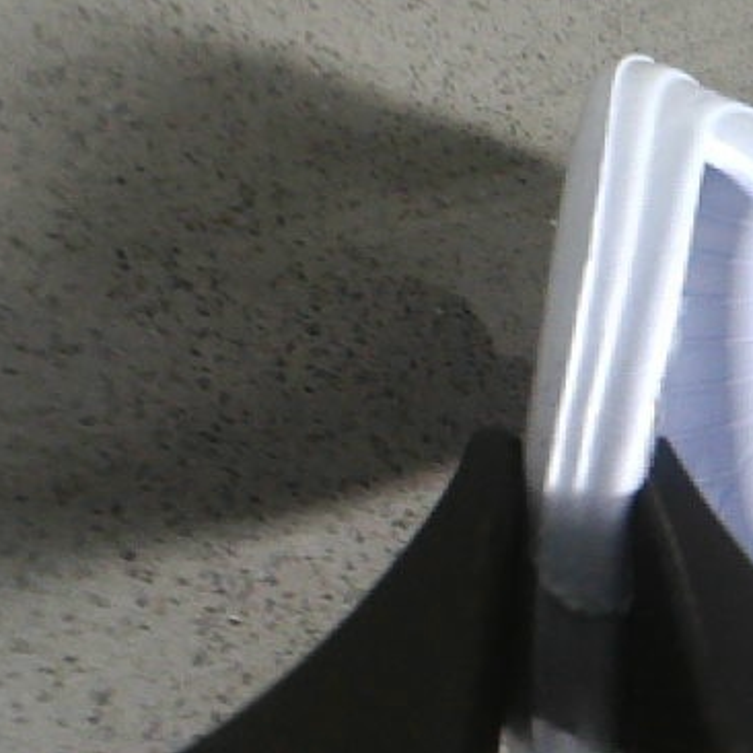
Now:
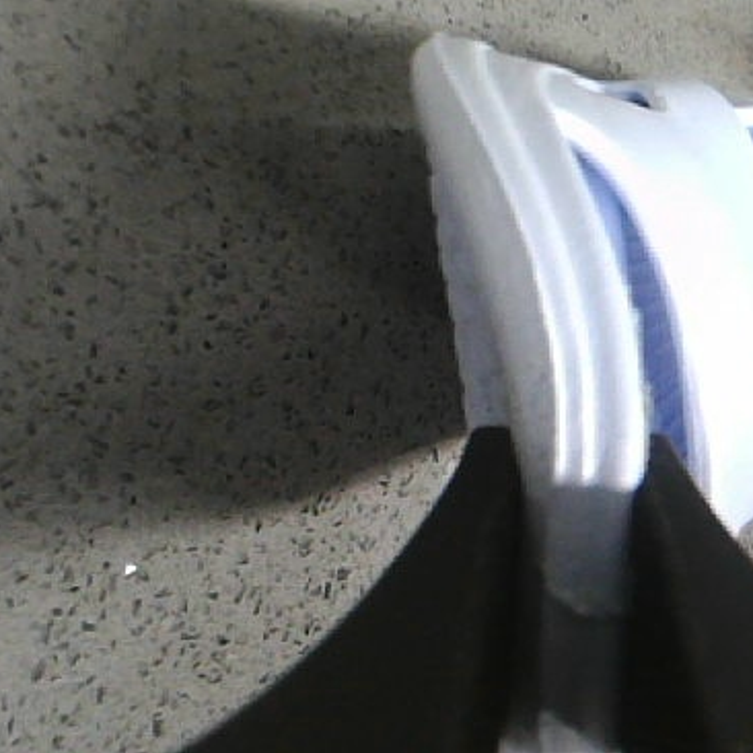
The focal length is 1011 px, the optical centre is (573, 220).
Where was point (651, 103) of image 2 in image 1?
moved
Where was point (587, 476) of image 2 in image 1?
moved
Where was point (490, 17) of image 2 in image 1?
[512, 101]
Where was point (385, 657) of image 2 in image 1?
on the gripper
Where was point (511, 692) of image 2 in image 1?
on the gripper
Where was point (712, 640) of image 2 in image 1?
on the gripper
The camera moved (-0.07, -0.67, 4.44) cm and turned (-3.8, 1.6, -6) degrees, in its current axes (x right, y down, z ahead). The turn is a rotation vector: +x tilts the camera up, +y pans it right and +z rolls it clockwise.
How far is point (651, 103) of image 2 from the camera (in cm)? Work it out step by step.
Same point in image 1: it moved, so can't triangulate
Estimated depth ≈ 18.8 cm
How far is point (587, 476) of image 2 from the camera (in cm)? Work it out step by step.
Same point in image 1: it moved, so can't triangulate
Estimated depth ≈ 9.6 cm
